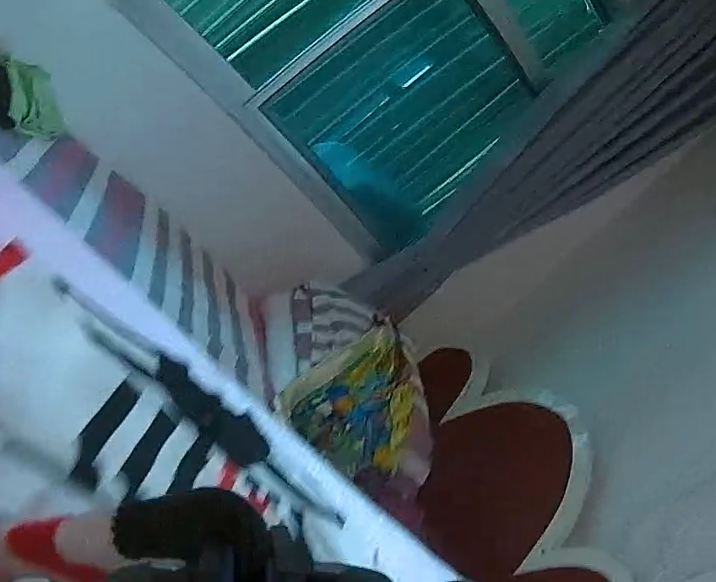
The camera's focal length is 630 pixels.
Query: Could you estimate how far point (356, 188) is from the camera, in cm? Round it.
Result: 219 centimeters
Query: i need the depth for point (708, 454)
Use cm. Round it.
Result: 147 centimeters
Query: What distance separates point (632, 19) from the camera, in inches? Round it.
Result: 78 inches
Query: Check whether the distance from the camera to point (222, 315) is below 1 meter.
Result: no
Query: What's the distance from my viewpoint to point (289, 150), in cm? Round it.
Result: 200 centimeters
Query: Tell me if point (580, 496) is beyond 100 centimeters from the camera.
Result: yes
